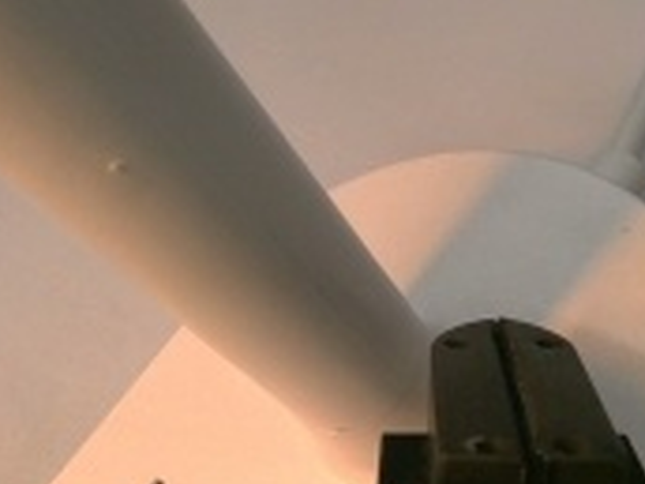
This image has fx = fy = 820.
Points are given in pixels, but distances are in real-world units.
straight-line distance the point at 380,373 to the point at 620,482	3cm
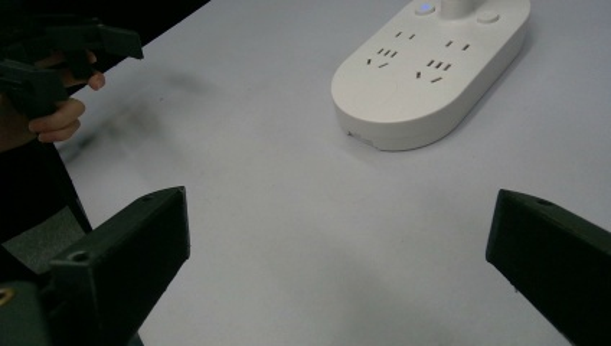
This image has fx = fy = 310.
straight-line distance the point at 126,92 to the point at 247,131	25cm
